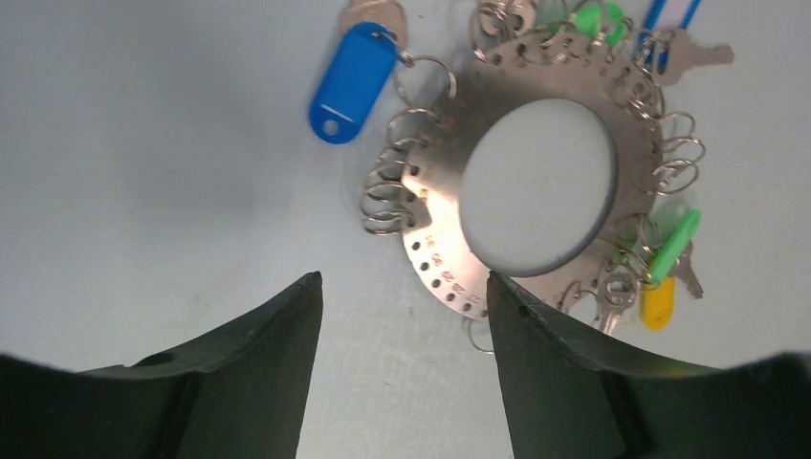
> To get the yellow tag at column 657, row 298 out of the picture by the shortest sideways route, do I slide it left or right?
right
> Looking at this photo's reflection in a mirror, which side of the picture is the green-tagged key at column 668, row 255 on, left or right?
left
> Which way should the gripper drift, right or left, to steer clear of the green-tagged key at column 668, row 255?
left
> Suppose a laser rangefinder on the camera measures both. Which reflection returns sooner, the yellow tag at column 657, row 298 or the blue tag at column 364, row 61?
the blue tag
> Listing the yellow tag at column 657, row 298 and the blue tag at column 364, row 61 by position from left to right, someone accidentally reversed the order. Which ended up first, the blue tag at column 364, row 61 or the yellow tag at column 657, row 298?
the yellow tag
